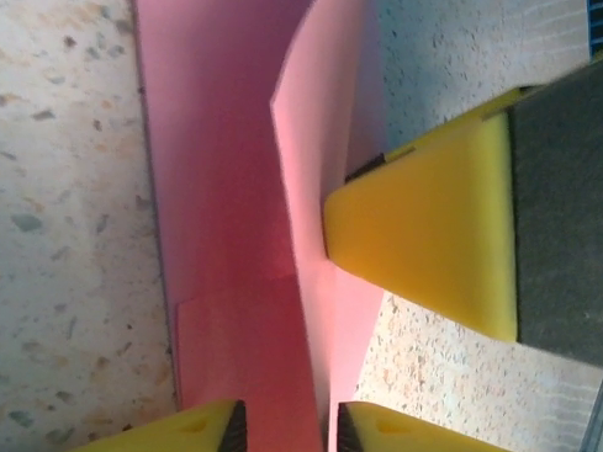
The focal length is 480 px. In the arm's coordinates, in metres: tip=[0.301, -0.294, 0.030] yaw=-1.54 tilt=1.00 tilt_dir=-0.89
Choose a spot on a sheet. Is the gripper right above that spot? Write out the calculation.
Sheet: pixel (217, 138)
Spot straight below the gripper: (257, 415)
Gap right in the picture ≈ -0.004 m
Gap up in the picture ≈ 0.058 m
Picture right, in the arm's axes = (cos(yaw), sin(yaw)) = (cos(-1.54), sin(-1.54)) = (0.031, -1.000)
Picture up, in the arm's axes = (-sin(yaw), cos(yaw)) = (1.000, 0.031)
Move = gap right × picture right + gap up × picture up = -0.004 × (0.031, -1.000) + 0.058 × (1.000, 0.031) = (0.058, 0.006) m
New position = tip + move = (0.301, -0.294) + (0.058, 0.006) = (0.359, -0.288) m
Distance to move = √(0.058² + 0.006²) = 0.058 m
Lined up (within 0.02 m)? 0.058 ≥ 0.02, so no
